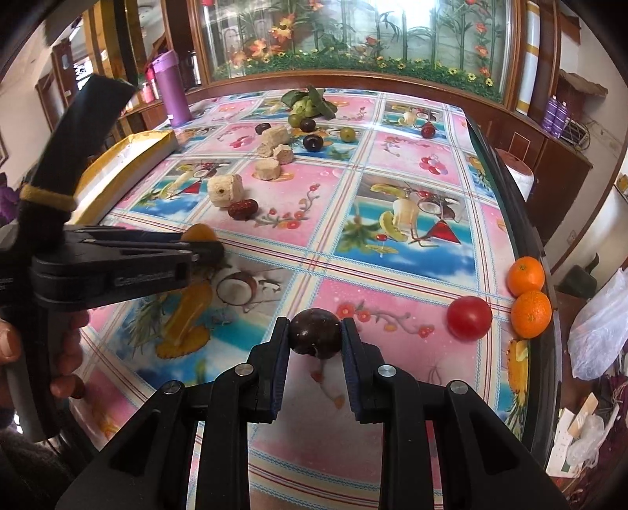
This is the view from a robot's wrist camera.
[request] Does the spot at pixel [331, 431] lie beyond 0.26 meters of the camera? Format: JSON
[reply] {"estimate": false}
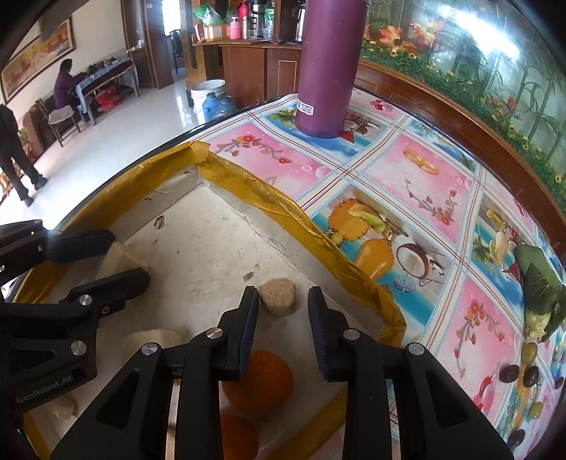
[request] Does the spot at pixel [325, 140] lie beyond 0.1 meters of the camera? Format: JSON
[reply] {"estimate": true}
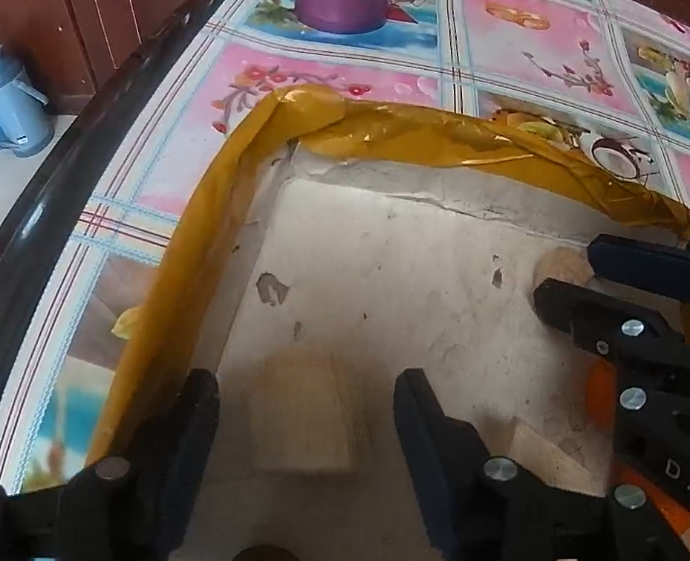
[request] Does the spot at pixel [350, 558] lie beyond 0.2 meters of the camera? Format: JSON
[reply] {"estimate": false}
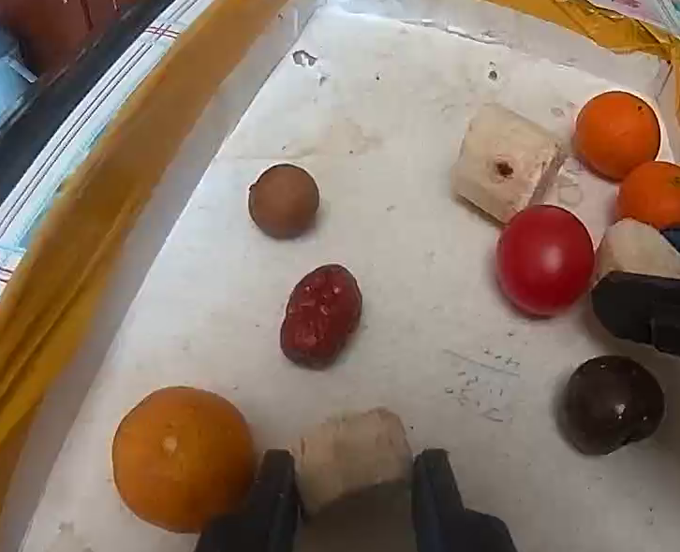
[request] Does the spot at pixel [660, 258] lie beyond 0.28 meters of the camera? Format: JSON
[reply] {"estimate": false}
